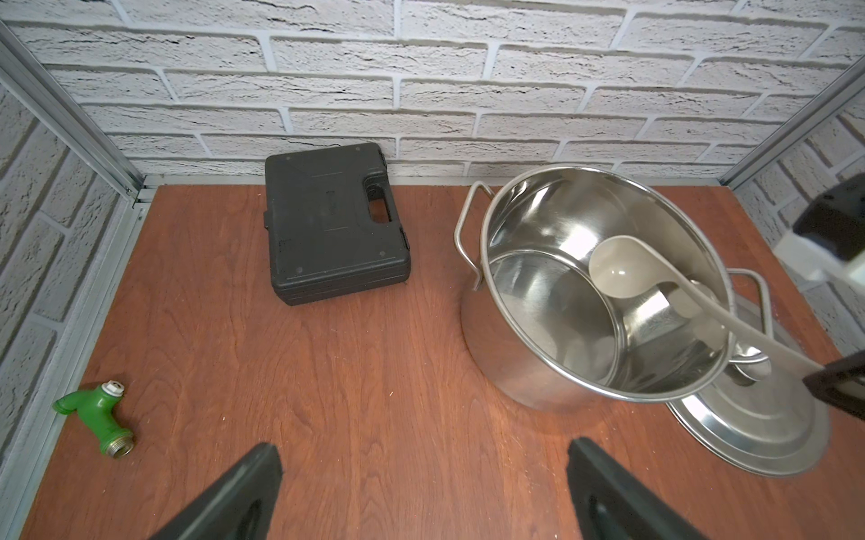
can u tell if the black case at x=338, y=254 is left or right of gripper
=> Left
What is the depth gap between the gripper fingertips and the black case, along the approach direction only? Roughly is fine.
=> Approx. 320 millimetres
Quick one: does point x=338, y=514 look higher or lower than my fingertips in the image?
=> Lower
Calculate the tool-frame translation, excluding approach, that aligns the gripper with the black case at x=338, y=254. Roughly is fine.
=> Left by 119 millimetres, then down by 71 millimetres
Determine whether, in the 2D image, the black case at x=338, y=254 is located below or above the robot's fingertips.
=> Above
